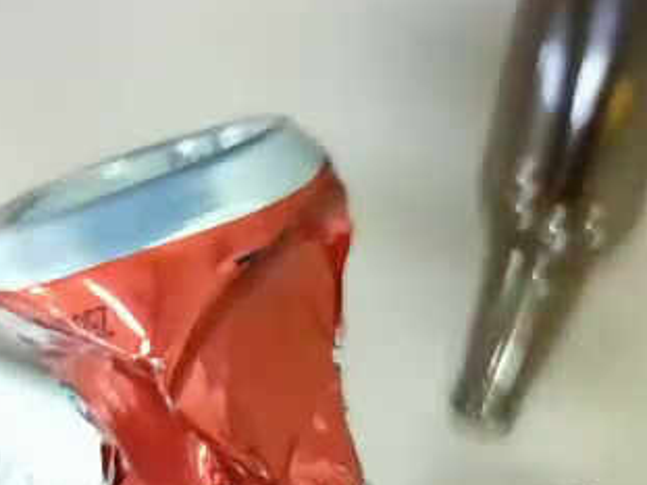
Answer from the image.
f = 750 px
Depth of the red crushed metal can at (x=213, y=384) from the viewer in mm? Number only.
99
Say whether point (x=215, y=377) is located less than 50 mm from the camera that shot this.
no
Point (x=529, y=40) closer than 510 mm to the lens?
yes
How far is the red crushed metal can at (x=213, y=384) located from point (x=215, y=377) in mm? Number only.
1
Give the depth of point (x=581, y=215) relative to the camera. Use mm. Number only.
212
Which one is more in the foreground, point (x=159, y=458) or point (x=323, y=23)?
point (x=159, y=458)
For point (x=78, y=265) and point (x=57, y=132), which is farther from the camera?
point (x=57, y=132)
